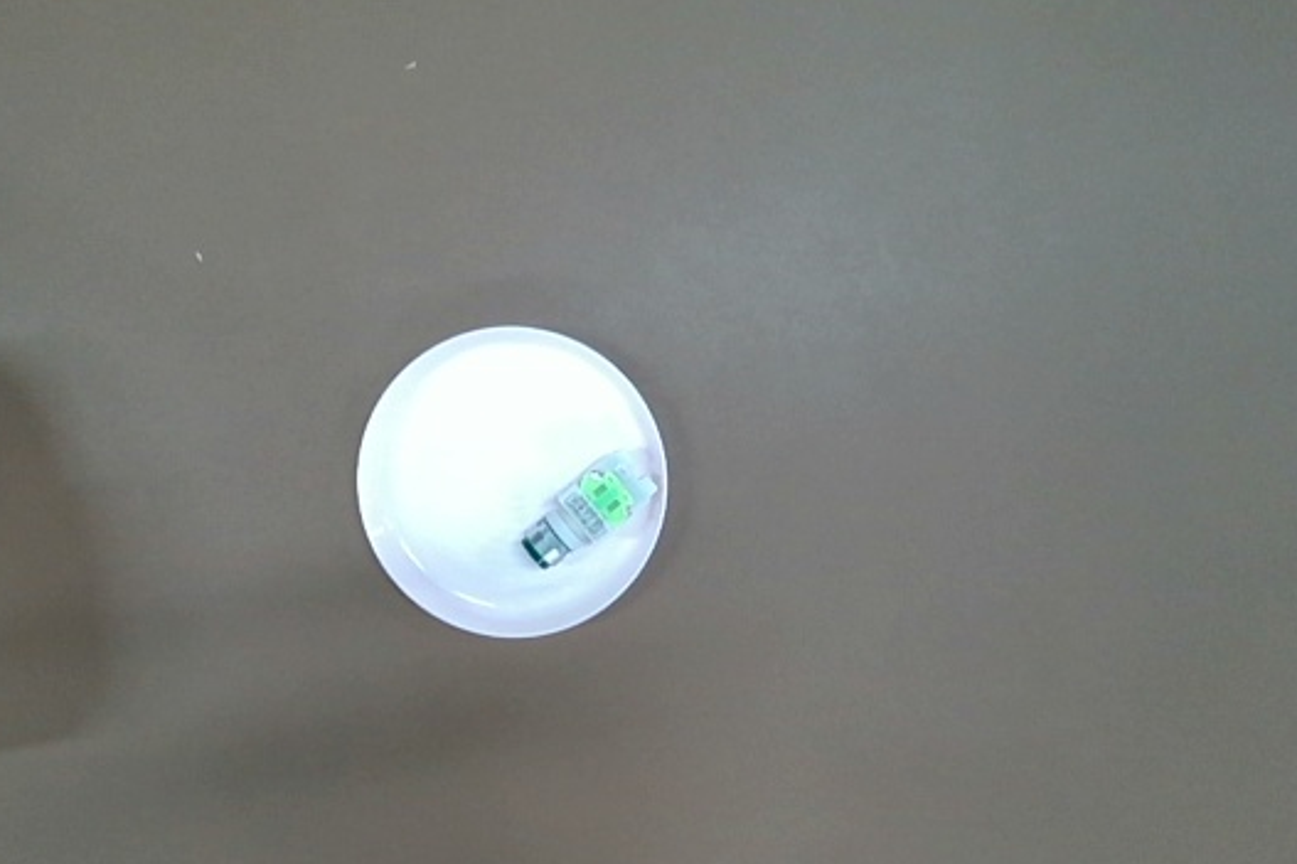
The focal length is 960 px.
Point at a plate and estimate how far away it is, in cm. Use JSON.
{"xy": [495, 419], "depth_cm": 57.3}
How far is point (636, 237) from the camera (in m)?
0.554
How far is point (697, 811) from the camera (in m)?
0.611
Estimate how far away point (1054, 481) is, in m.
0.565
